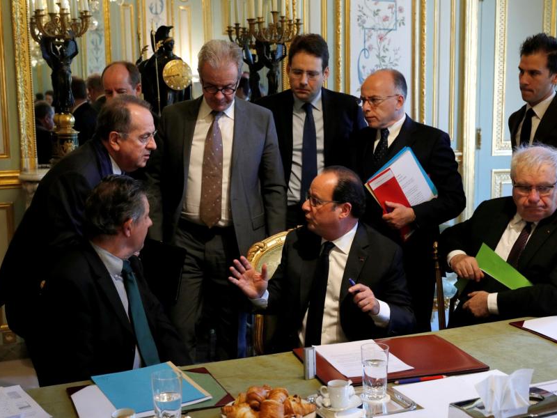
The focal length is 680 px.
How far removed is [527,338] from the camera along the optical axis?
2.14 meters

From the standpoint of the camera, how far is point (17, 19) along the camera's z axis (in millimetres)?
4173

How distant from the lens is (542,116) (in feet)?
10.4

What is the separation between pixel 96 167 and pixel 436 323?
2.99 meters

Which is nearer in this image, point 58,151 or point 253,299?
point 253,299

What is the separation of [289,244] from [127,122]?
0.77 metres

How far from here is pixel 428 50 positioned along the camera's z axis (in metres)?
5.15

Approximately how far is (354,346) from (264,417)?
0.61 m

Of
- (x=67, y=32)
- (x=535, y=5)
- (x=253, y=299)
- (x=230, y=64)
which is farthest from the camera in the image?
(x=535, y=5)

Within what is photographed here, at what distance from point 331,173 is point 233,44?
2.65 feet

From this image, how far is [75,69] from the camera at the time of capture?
435 centimetres

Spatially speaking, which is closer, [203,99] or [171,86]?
[203,99]

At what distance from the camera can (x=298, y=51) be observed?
3.25 m

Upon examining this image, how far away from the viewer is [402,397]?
5.61ft

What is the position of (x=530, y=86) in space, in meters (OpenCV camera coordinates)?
(1.16, -0.57, 3.13)

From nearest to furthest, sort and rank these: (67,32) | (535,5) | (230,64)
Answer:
(230,64)
(67,32)
(535,5)

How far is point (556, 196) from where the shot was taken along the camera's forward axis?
2.55m

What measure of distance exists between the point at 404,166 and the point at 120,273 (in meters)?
1.30

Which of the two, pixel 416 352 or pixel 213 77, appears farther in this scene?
pixel 213 77

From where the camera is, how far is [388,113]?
3002mm

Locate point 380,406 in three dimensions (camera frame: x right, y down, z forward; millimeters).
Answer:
(248, 480, 1653)

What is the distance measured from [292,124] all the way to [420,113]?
2.07 m

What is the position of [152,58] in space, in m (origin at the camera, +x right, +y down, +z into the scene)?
(-0.77, -0.93, 4.21)
